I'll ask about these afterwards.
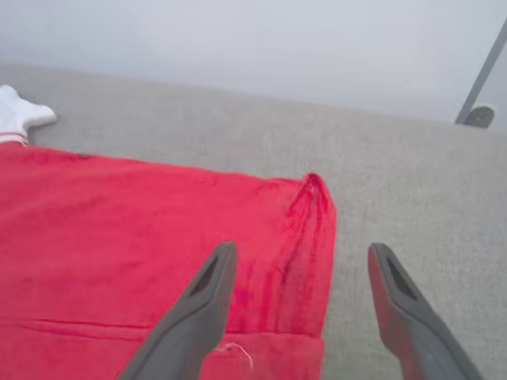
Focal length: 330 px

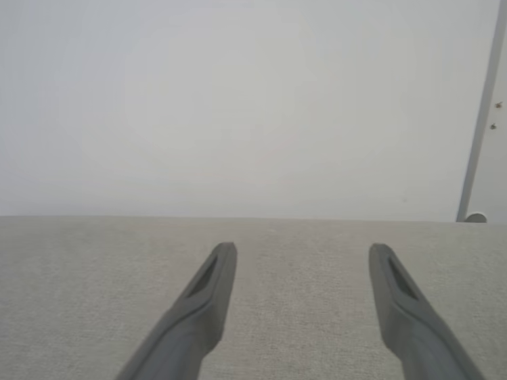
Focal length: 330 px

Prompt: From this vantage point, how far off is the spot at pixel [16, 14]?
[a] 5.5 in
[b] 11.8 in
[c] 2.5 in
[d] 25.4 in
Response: d

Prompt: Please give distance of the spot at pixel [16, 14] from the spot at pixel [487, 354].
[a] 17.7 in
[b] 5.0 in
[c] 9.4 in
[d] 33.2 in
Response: d

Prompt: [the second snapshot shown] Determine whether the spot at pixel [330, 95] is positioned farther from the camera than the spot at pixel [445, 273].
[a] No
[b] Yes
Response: b

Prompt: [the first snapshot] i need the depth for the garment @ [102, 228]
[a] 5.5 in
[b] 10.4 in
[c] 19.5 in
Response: b

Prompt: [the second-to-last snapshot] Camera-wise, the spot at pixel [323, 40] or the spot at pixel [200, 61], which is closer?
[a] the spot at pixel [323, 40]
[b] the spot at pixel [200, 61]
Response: a

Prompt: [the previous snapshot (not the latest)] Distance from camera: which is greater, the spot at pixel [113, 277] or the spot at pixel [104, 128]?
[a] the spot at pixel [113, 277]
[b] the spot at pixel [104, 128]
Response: b

